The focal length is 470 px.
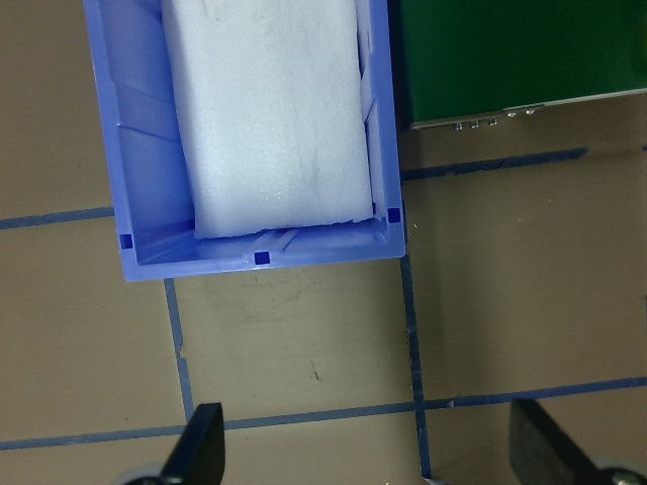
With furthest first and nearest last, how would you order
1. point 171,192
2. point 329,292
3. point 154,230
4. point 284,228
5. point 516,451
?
point 329,292 → point 284,228 → point 171,192 → point 154,230 → point 516,451

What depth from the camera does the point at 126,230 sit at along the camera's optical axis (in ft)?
1.084

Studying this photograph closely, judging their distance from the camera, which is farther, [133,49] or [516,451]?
[133,49]

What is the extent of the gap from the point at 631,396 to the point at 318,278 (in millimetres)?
345

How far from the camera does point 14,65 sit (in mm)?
452

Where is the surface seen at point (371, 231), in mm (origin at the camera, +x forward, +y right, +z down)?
(390, 36, -8)

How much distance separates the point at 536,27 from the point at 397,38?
11.0 centimetres

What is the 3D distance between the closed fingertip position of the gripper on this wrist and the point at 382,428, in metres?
0.360

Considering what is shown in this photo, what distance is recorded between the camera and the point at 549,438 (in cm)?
12.0

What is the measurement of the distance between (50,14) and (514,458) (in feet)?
1.727

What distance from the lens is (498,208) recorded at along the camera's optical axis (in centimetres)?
45.8

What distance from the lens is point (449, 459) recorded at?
0.492 metres

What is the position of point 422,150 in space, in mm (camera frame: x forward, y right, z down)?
(452, 91, -89)

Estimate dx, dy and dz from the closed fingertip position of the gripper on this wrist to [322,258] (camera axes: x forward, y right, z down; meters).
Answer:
(0.168, -0.015, -0.047)

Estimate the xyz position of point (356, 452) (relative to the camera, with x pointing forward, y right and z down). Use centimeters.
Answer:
(49.4, 3.0, 22.3)

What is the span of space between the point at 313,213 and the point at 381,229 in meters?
0.090

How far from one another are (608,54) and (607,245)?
185 mm

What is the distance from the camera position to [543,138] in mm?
449

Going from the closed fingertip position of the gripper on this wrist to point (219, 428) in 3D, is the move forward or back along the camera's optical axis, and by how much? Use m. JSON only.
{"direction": "back", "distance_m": 0.019}

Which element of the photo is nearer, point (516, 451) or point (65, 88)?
point (516, 451)

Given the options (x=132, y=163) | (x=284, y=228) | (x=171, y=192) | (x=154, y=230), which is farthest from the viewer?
(x=284, y=228)

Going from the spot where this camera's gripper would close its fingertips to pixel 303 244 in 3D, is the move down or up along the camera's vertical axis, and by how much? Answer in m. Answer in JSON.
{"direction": "up", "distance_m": 0.057}

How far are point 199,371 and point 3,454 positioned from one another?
0.789 ft

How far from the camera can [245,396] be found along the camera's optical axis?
1.605 ft

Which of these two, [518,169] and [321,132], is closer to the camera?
[321,132]

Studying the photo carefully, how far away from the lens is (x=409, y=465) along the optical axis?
494mm

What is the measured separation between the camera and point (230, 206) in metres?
0.432
